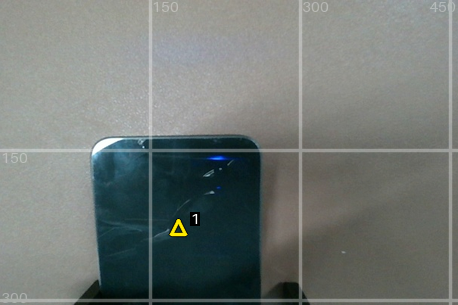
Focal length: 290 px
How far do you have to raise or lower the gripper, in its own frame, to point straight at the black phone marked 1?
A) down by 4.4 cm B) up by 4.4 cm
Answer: B) up by 4.4 cm
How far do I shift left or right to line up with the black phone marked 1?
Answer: Left by 0.7 cm
